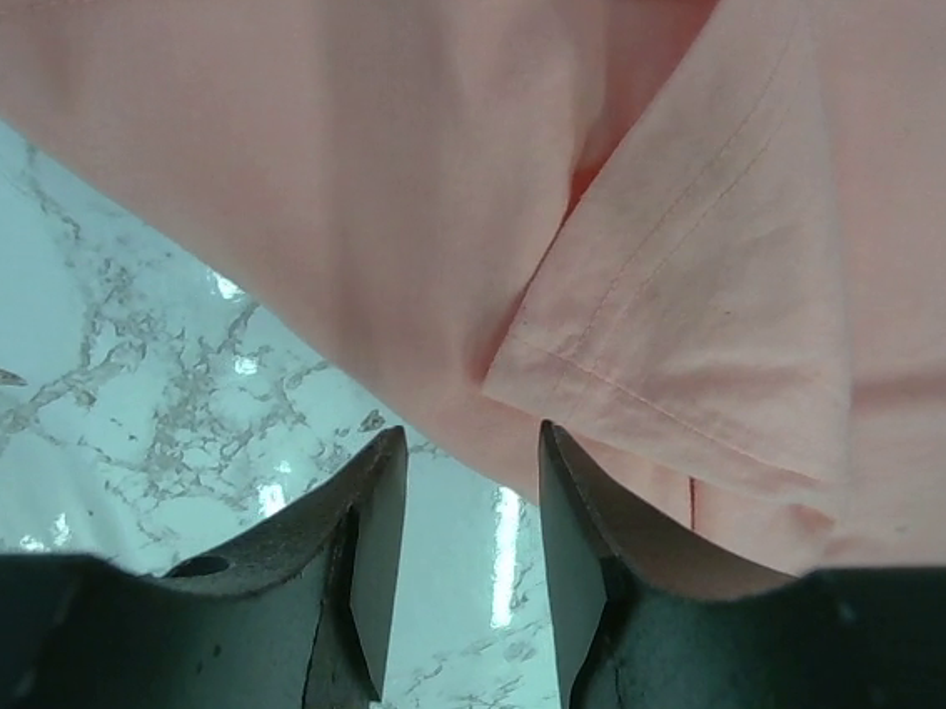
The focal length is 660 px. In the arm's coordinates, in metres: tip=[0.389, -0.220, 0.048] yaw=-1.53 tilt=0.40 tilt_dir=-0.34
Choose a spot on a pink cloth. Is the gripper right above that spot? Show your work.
Pink cloth: at (669, 207)
Going straight down, the gripper lands at: (451, 371)
Offset right in the image ≈ 0.049 m
Offset up in the image ≈ 0.048 m
Image right, in the arm's axes = (cos(yaw), sin(yaw)) = (cos(-1.53), sin(-1.53)) = (0.041, -0.999)
Image up, in the arm's axes = (-sin(yaw), cos(yaw)) = (0.999, 0.041)
Move = offset right × image right + offset up × image up = 0.049 × (0.041, -0.999) + 0.048 × (0.999, 0.041) = (0.050, -0.047) m
New position = tip + move = (0.389, -0.220) + (0.050, -0.047) = (0.439, -0.267) m
Distance to move = √(0.050² + (-0.047)²) = 0.069 m
Lined up (within 0.02 m)? 0.069 ≥ 0.02, so no
